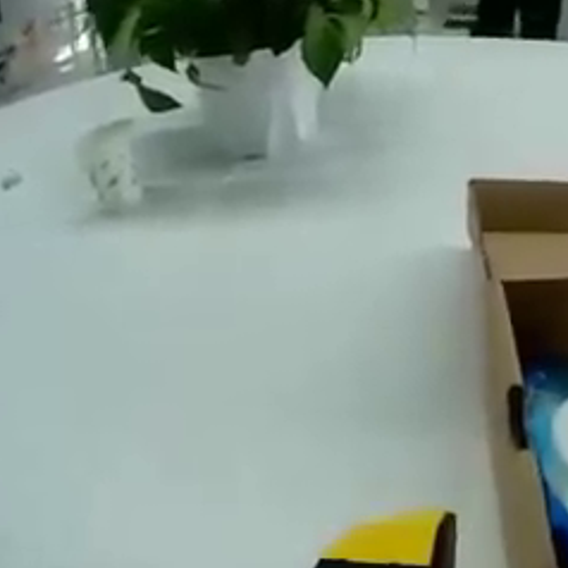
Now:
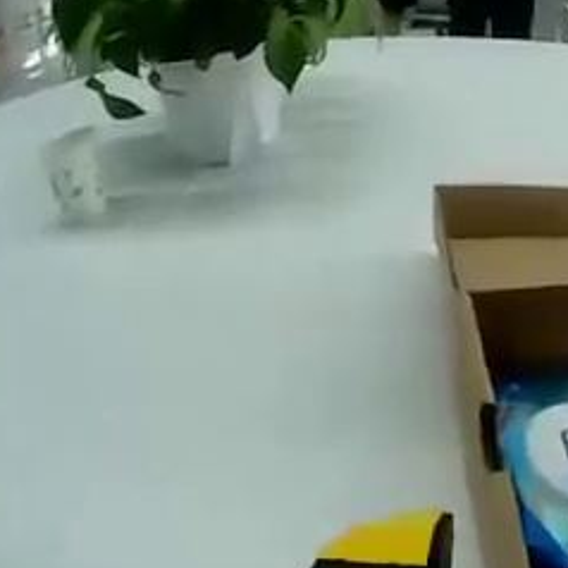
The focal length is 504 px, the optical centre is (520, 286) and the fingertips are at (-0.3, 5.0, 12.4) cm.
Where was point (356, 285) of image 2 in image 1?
[388, 276]
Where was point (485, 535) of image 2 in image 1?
[507, 518]
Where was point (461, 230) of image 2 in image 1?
[495, 223]
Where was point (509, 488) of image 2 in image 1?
[534, 470]
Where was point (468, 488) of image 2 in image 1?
[493, 472]
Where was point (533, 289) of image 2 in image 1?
[563, 281]
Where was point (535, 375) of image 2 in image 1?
[563, 364]
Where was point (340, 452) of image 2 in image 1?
[364, 442]
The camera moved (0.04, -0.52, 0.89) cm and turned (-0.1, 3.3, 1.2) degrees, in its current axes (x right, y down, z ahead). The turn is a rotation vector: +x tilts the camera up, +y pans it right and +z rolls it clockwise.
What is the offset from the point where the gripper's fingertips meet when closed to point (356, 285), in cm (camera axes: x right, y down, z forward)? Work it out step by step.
Match in image 1: (388, 276)
Lens distortion: small
With the camera's turn undone = (388, 276) rotated by (0.1, -3.3, -1.2) degrees = (356, 278)
Shift in y = 278 − 285 = -7 px, too small to triangulate
Depth by eye ≈ 35.0 cm
Right of the camera ≈ -11.8 cm
Down from the camera ≈ -0.1 cm
From the fingertips = (right, down, depth) − fingertips = (-11.8, -0.1, 35.0) − (-0.3, 5.0, 12.4) = (-11.5, -5.1, 22.6) cm
Would closing now pinch that exact spot? no
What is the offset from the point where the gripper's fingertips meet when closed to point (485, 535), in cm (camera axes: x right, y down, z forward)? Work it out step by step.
Match in image 1: (507, 518)
Lens distortion: too large to triangulate
Depth by eye ≈ 19.8 cm
Right of the camera ≈ -1.5 cm
Down from the camera ≈ 10.7 cm
From the fingertips = (right, down, depth) − fingertips = (-1.5, 10.7, 19.8) − (-0.3, 5.0, 12.4) = (-1.2, 5.7, 7.4) cm
Would closing now pinch that exact spot? no
